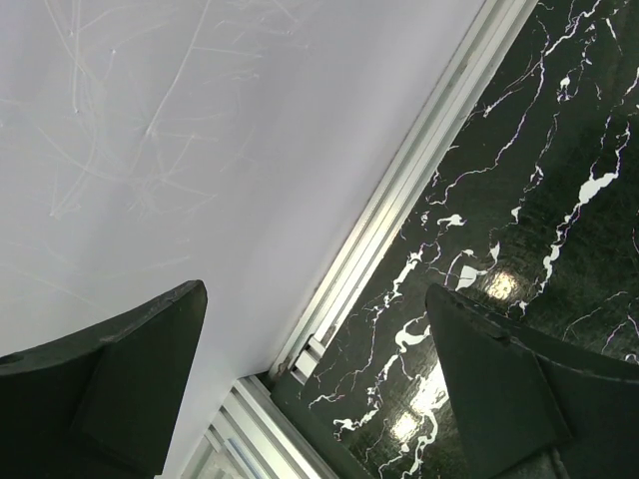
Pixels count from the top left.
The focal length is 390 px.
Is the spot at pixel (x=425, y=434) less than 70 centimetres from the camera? yes
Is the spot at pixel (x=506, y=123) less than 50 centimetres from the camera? yes
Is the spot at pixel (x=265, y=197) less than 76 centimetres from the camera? yes
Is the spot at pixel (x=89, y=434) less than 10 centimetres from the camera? yes
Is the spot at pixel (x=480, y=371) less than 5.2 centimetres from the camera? no
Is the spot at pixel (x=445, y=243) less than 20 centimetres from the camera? no
